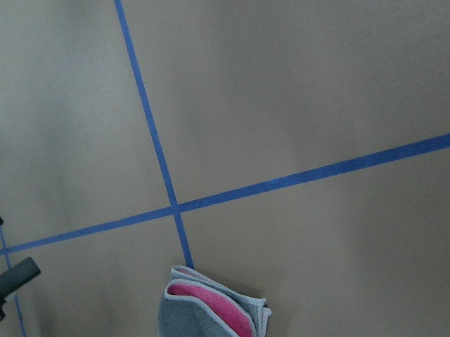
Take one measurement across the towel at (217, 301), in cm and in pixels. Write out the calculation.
Physical span ≈ 11.1 cm
Opposite edges: (161, 301), (265, 301)
Apparent span = 265 - 161 = 104 px
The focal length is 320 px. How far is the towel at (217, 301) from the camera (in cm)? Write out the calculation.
Distance from the camera = focal length * physical span / apparent span = 320 * 11.1 / 104 = 34.2 cm
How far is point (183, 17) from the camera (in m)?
0.347
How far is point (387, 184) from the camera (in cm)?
26.2
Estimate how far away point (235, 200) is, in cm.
33.1
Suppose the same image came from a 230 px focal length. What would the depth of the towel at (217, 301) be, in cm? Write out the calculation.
Distance from the camera = focal length * physical span / apparent span = 230 * 11.1 / 104 = 24.5 cm
